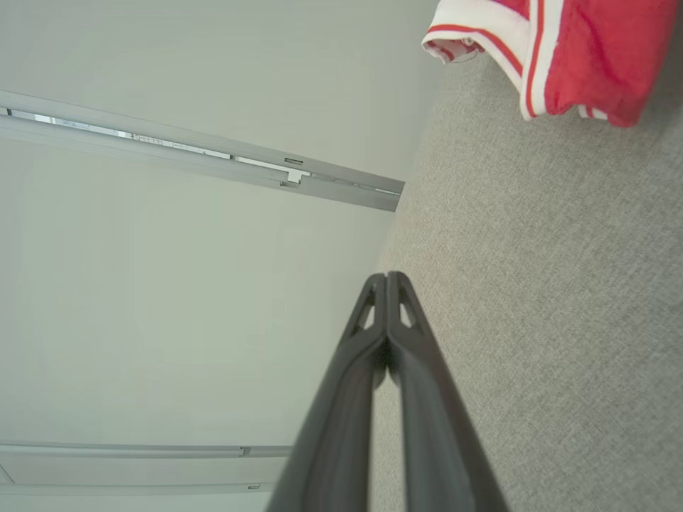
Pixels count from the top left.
nearer the camera? the spot at (35, 330) or the spot at (558, 198) -> It looks like the spot at (558, 198) is nearer.
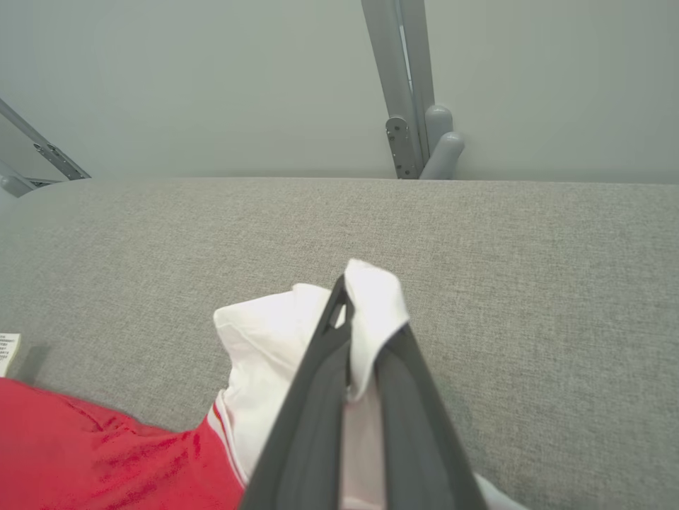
nearer the camera? the spot at (639, 77) or the spot at (279, 244) -> It looks like the spot at (279, 244) is nearer.
